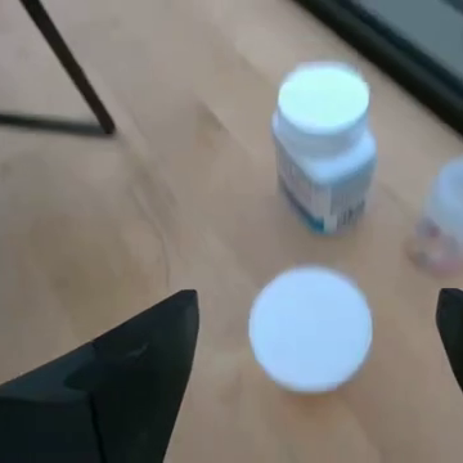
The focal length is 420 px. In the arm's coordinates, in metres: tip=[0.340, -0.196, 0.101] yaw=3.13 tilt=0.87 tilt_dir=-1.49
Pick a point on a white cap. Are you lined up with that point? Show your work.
White cap: at (310, 320)
Going straight down, the gripper lands at: (319, 343)
Gap right in the image: about -0.002 m
Gap up in the image: about 0.008 m
Image right, in the arm's axes = (cos(yaw), sin(yaw)) = (cos(3.13), sin(3.13)) = (-1.000, 0.012)
Image up, in the arm's axes = (-sin(yaw), cos(yaw)) = (-0.012, -1.000)
Move = gap right * image right + gap up * image up = -0.002 * (-1.000, 0.012) + 0.008 * (-0.012, -1.000) = (0.002, -0.008) m
Goal = tip + move = (0.340, -0.196) + (0.002, -0.008) = (0.342, -0.204) m
Distance to move = sqrt(0.002^2 + (-0.008)^2) = 0.008 m
Lined up (within 0.02 m)? 0.008 < 0.02, so yes
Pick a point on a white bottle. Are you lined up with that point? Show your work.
White bottle: at (324, 142)
Going straight down, the gripper lands at: (319, 343)
Gap right in the image: about 0.006 m
Gap up in the image: about 0.080 m
Image right, in the arm's axes = (cos(yaw), sin(yaw)) = (cos(3.13), sin(3.13)) = (-1.000, 0.012)
Image up, in the arm's axes = (-sin(yaw), cos(yaw)) = (-0.012, -1.000)
Move = gap right * image right + gap up * image up = 0.006 * (-1.000, 0.012) + 0.080 * (-0.012, -1.000) = (-0.007, -0.080) m
Goal = tip + move = (0.340, -0.196) + (-0.007, -0.080) = (0.333, -0.276) m
Distance to move = sqrt((-0.007)^2 + (-0.080)^2) = 0.080 m
Lined up (within 0.02 m)? 0.080 >= 0.02, so no
